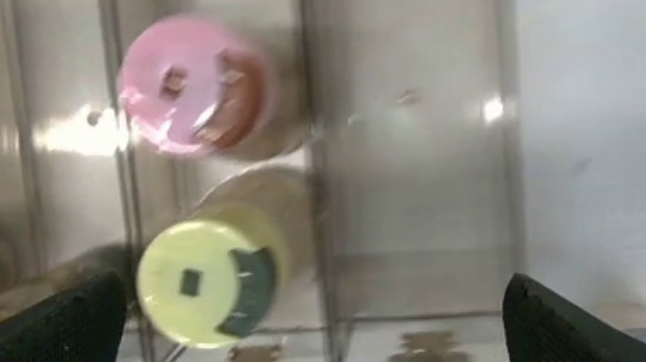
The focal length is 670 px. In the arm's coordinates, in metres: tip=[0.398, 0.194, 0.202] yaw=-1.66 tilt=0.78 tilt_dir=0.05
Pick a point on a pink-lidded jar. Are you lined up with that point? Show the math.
Pink-lidded jar: pixel (199, 91)
Spot straight below the gripper: (378, 202)
Gap right in the picture: about -0.050 m
Gap up in the picture: about 0.047 m
Picture right, in the arm's axes = (cos(yaw), sin(yaw)) = (cos(-1.66), sin(-1.66)) = (-0.089, -0.996)
Picture up, in the arm's axes = (-sin(yaw), cos(yaw)) = (0.996, -0.089)
Move = gap right * picture right + gap up * picture up = -0.050 * (-0.089, -0.996) + 0.047 * (0.996, -0.089) = (0.051, 0.046) m
Goal = tip + move = (0.398, 0.194) + (0.051, 0.046) = (0.449, 0.240) m
Distance to move = sqrt(0.051^2 + 0.046^2) = 0.069 m
Lined up (within 0.02 m)? 0.069 >= 0.02, so no
